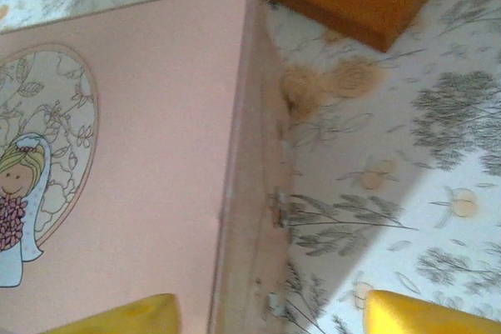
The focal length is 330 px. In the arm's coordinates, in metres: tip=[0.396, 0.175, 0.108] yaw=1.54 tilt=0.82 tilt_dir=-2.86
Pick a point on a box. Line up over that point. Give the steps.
Box: pixel (145, 115)
Spot straight below the gripper: (323, 303)
Gap right in the image ≈ -0.053 m
Gap up in the image ≈ 0.074 m
Image right, in the arm's axes = (cos(yaw), sin(yaw)) = (cos(1.54), sin(1.54)) = (0.031, 1.000)
Image up, in the arm's axes = (-sin(yaw), cos(yaw)) = (-1.000, 0.031)
Move = gap right * image right + gap up * image up = -0.053 * (0.031, 1.000) + 0.074 * (-1.000, 0.031) = (-0.076, -0.051) m
Goal = tip + move = (0.396, 0.175) + (-0.076, -0.051) = (0.320, 0.124) m
Length of the move = sqrt((-0.076)^2 + (-0.051)^2) = 0.092 m
Lined up to begin with (within 0.02 m)? 0.092 >= 0.02, so no
